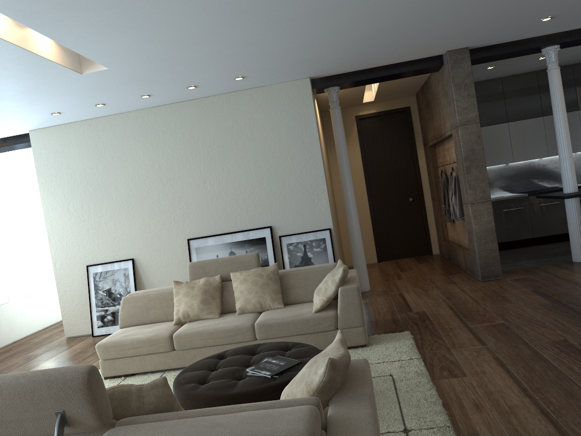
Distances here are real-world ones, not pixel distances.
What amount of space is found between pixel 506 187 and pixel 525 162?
552 mm

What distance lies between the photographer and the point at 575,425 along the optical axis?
2691mm

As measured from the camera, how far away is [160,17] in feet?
12.8

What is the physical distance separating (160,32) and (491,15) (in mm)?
3361

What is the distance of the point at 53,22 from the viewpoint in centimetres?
369

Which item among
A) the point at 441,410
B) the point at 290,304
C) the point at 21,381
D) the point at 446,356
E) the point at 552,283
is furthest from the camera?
the point at 552,283

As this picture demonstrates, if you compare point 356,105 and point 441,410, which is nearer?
point 441,410

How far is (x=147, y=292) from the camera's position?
5.52 metres

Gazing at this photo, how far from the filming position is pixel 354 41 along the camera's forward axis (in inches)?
212

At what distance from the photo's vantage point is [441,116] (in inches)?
291

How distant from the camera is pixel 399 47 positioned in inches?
233

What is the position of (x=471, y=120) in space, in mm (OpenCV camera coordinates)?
(2313, -1249, 6421)

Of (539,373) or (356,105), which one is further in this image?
(356,105)

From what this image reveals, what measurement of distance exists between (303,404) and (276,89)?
5.39m

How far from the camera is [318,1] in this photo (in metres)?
4.11

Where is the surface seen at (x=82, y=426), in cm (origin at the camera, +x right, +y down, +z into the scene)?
(-78, 78, 188)

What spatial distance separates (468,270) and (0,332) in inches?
268

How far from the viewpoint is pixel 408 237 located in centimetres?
955

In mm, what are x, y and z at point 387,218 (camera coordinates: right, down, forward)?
(1842, 16, 9582)

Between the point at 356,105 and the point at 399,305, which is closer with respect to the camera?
the point at 399,305

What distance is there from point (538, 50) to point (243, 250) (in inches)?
189

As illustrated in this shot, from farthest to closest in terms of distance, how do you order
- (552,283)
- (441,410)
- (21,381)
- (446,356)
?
(552,283), (446,356), (441,410), (21,381)

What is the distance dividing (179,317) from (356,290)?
181 cm
